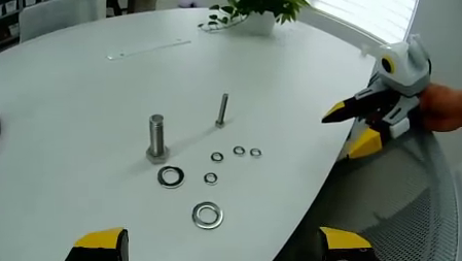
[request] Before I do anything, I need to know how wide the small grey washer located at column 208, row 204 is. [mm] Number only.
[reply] 36
